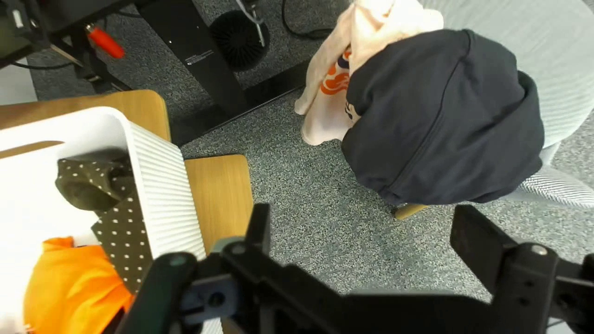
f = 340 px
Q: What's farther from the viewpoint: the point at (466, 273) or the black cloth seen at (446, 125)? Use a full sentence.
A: In this photo, of the point at (466, 273) and the black cloth seen at (446, 125), the more distant one is the point at (466, 273).
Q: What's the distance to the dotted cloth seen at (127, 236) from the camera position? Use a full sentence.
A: The distance between the lens and the dotted cloth seen at (127, 236) is 14.9 inches.
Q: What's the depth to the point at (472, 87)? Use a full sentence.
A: The point at (472, 87) appears at a camera distance of 10.8 inches.
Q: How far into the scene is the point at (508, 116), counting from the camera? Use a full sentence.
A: The range from the camera to the point at (508, 116) is 10.9 inches.
